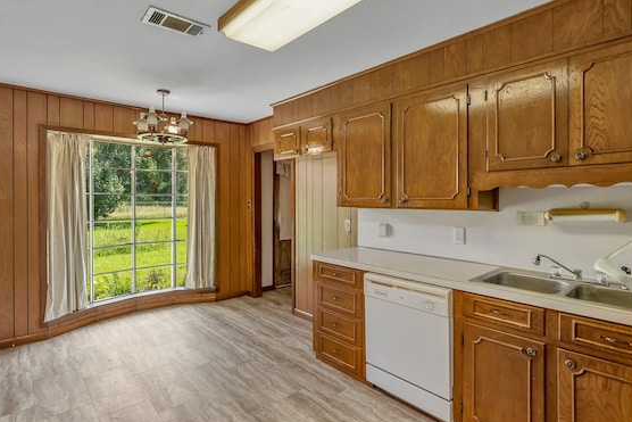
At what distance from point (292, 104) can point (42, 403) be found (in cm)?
333

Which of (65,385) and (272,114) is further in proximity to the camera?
(272,114)

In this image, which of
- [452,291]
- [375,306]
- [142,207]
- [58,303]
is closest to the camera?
[452,291]

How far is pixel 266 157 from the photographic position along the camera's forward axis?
5116 millimetres

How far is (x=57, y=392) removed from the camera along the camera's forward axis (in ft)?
8.06

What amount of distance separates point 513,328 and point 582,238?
76 centimetres

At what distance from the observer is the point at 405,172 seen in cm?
269

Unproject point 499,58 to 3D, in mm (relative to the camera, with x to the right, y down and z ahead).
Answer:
(1157, -968, 2172)

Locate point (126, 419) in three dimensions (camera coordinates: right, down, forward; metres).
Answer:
(-1.27, 1.39, 2.20)

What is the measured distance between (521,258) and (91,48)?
11.1ft

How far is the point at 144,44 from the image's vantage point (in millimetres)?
2301

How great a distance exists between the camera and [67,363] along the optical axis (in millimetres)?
2899

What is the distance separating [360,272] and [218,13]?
2036 millimetres

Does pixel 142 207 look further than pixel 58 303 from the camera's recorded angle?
Yes

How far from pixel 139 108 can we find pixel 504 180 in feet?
12.9

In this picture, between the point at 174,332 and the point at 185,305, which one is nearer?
the point at 174,332

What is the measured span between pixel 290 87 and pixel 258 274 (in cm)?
281

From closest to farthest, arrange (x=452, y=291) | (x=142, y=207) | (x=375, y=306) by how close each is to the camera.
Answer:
(x=452, y=291)
(x=375, y=306)
(x=142, y=207)

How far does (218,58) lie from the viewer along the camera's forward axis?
8.40 feet

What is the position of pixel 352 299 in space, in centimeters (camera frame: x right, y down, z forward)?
(29, 71, 275)

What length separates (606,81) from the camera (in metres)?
1.82

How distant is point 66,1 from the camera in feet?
5.82

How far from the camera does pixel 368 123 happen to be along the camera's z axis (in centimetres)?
290
